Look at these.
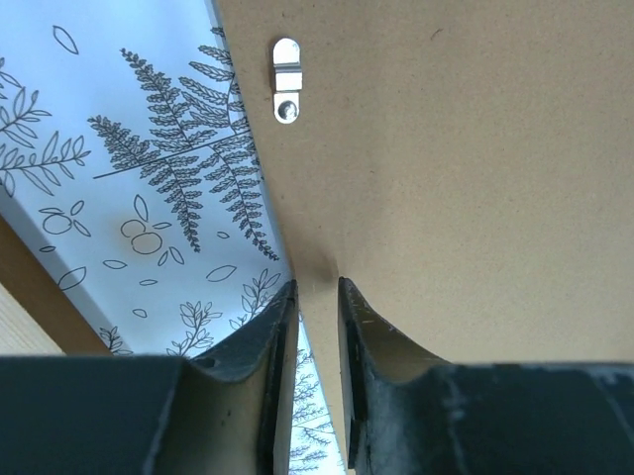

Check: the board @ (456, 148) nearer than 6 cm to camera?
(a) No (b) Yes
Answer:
a
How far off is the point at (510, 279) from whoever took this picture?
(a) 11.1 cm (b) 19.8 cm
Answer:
b
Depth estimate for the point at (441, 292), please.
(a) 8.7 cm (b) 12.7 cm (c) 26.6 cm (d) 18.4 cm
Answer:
d
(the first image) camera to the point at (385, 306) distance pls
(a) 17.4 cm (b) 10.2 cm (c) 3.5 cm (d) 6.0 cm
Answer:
a
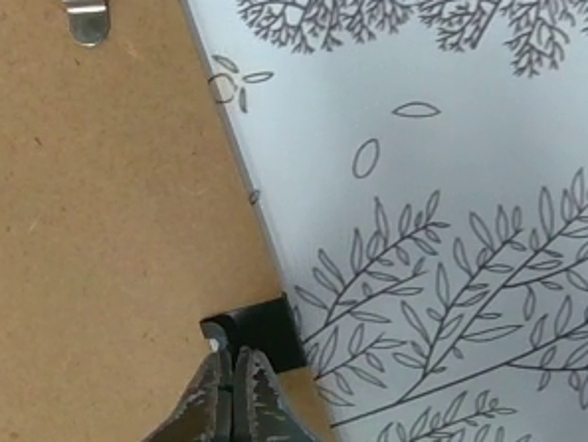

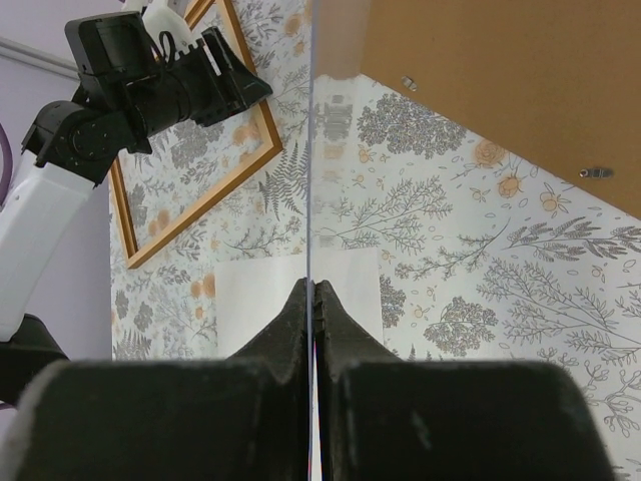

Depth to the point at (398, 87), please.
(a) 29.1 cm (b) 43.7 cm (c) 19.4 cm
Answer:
b
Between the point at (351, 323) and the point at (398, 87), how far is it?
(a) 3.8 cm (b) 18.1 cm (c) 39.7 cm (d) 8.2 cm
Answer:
c
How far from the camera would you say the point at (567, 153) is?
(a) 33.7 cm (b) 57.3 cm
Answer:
a
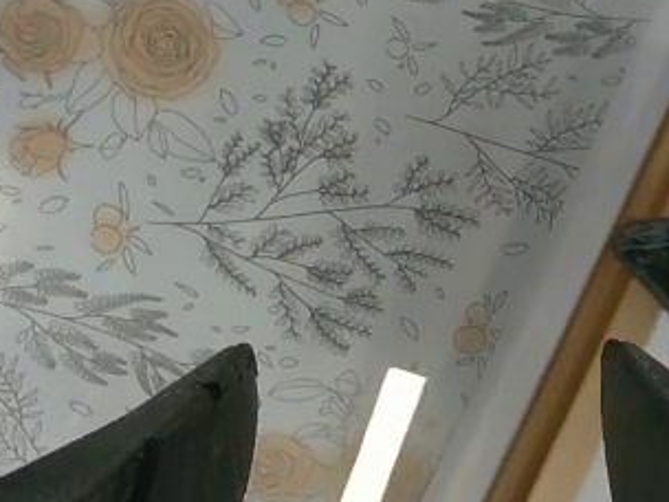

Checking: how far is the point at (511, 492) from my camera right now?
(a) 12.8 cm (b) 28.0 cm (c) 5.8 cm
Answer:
b
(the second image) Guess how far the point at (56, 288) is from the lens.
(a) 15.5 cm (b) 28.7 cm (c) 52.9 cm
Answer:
a
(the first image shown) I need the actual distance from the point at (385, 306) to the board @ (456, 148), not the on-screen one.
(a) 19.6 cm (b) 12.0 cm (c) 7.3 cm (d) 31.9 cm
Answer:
c
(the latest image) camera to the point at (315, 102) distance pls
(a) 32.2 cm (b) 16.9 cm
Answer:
a
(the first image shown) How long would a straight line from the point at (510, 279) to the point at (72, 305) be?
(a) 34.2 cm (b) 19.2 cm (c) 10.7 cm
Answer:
b
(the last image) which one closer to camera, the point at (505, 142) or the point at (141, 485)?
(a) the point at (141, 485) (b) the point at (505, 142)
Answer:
a
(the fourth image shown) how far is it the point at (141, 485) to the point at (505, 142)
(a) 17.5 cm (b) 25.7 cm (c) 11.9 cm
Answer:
b
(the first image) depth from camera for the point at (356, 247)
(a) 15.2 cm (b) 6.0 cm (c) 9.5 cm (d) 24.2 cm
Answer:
a
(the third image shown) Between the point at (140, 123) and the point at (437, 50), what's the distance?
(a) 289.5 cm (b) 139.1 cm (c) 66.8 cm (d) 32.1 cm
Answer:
d
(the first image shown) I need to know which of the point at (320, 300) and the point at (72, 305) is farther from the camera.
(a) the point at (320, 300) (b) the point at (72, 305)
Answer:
a
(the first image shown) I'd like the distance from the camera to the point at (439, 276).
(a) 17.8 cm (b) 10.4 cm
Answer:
a
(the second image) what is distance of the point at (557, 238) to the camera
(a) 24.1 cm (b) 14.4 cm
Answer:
b
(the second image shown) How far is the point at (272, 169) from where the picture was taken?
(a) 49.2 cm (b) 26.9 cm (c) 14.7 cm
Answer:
c
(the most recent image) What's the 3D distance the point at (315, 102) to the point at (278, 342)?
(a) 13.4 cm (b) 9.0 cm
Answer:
b
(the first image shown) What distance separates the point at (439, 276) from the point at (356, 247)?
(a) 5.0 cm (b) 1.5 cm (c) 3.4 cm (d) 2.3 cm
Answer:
a
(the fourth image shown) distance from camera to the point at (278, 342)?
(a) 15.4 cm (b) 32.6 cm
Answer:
b
